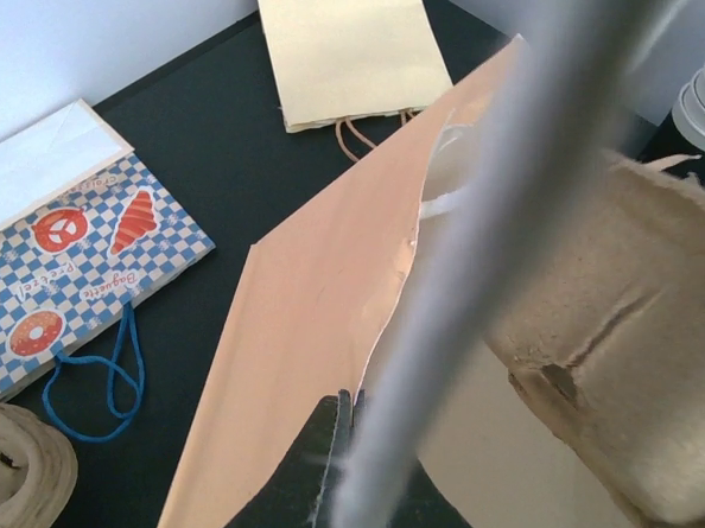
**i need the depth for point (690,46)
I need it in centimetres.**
51.5cm

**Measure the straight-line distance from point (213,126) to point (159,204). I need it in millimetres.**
124mm

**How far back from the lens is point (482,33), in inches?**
24.6in

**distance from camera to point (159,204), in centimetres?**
48.4cm

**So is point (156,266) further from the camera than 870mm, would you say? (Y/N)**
N

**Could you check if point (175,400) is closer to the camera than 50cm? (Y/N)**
Y

